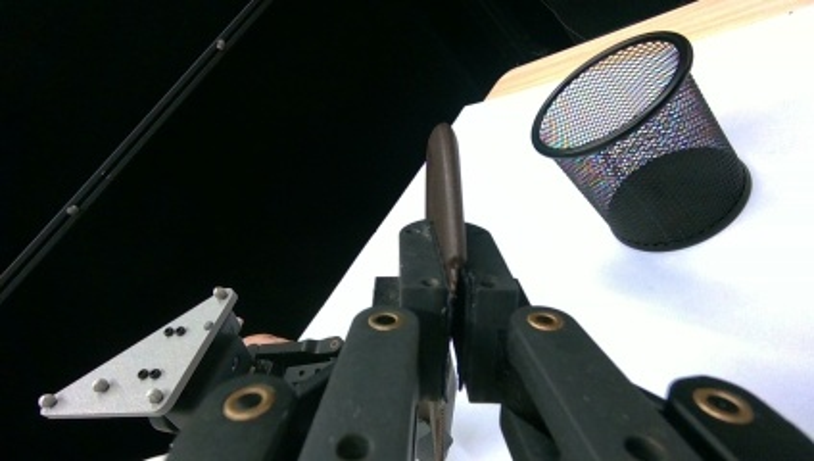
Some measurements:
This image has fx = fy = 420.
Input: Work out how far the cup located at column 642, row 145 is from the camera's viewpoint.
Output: 0.21 m
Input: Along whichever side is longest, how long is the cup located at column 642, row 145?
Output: 0.13 m
